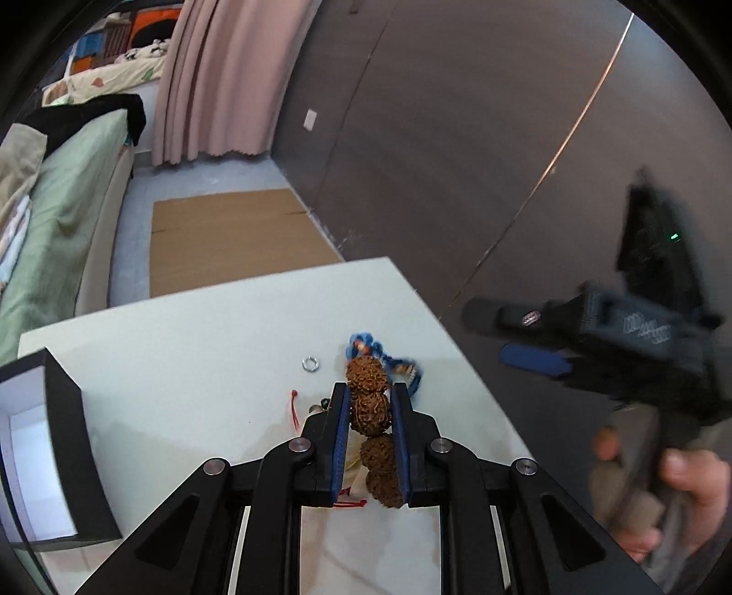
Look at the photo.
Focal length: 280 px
Please give distance of point (456, 342) from point (496, 430).
1. 6.1 inches
2. 10.8 inches
3. 18.9 inches
4. 33.2 inches
Answer: 3
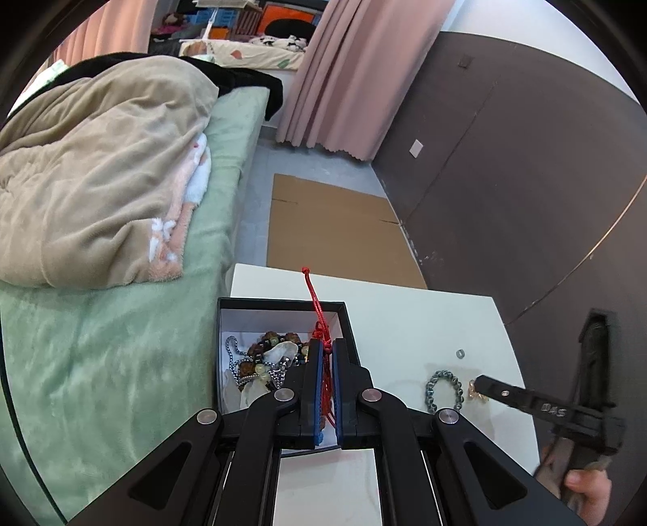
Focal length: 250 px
Please give distance of point (262, 300) from point (157, 194).
1. 8.7 inches
2. 5.0 inches
Answer: 1
